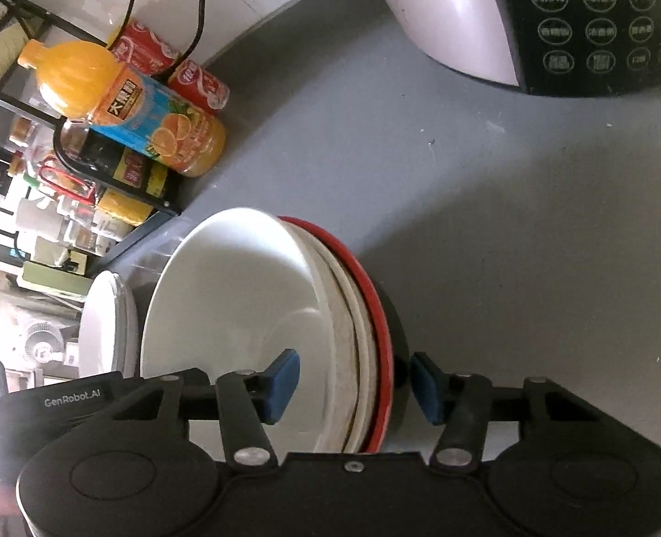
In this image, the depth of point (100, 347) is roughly 46.4 cm.
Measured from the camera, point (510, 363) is 17.6 cm away.
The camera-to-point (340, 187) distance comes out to 27.6 cm.
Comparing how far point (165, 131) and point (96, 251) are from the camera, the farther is point (96, 251).
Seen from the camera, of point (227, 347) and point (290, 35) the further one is point (290, 35).
